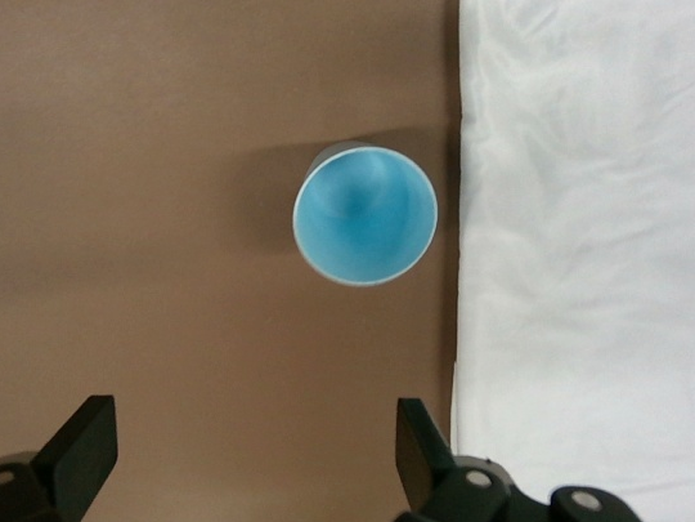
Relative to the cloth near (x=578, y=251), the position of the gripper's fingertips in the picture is lower.
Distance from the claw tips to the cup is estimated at 8.3 inches.
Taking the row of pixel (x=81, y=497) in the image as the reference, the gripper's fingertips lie above it.
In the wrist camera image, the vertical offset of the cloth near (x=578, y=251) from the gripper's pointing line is 1.5 inches up.
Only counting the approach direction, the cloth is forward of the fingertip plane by 7.5 inches.
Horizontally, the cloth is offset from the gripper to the right.
